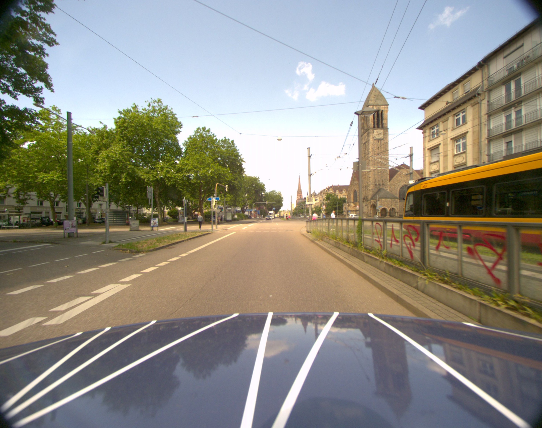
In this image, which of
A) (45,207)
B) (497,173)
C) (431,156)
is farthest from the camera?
(45,207)

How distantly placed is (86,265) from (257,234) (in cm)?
1087

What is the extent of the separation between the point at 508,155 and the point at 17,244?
42.1m

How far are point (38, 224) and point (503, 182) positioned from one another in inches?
2314

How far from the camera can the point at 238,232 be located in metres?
18.1

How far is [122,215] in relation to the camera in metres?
34.3

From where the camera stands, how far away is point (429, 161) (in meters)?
30.2

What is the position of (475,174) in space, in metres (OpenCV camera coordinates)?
(8.50, -1.64, 8.13)

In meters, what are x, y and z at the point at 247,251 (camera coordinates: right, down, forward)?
(-1.11, 1.72, 8.85)

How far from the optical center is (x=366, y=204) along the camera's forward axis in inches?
2865

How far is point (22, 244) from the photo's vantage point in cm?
1255

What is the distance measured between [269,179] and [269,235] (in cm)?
3110

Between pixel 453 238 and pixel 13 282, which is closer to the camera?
pixel 453 238

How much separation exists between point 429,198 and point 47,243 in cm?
2291

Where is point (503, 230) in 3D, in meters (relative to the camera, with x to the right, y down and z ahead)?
(8.42, 0.61, 7.07)

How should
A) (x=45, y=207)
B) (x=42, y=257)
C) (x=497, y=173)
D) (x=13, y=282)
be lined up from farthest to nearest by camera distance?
1. (x=45, y=207)
2. (x=42, y=257)
3. (x=497, y=173)
4. (x=13, y=282)

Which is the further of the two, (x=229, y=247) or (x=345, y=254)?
(x=229, y=247)

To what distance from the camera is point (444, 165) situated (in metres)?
27.5

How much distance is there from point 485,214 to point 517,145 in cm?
2053

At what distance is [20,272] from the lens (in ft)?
20.0

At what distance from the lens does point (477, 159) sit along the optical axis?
75.1 feet

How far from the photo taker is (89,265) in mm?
6989

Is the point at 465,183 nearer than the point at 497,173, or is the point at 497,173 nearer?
the point at 497,173
